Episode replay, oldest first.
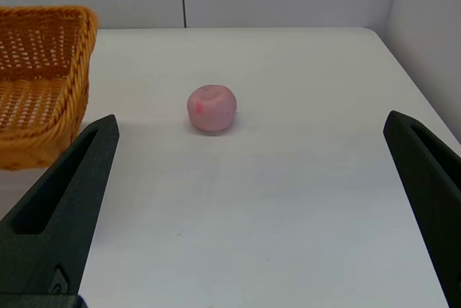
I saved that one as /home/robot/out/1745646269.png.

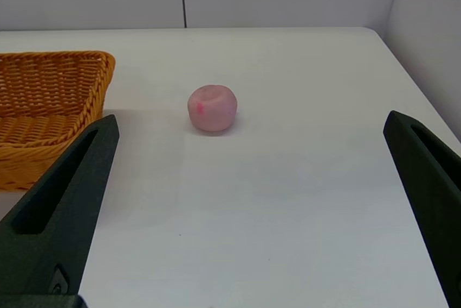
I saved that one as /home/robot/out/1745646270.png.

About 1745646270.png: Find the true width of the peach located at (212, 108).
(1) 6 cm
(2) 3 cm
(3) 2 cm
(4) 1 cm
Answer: 1
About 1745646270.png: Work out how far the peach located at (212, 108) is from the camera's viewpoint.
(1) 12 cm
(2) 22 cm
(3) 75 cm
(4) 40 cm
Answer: 4
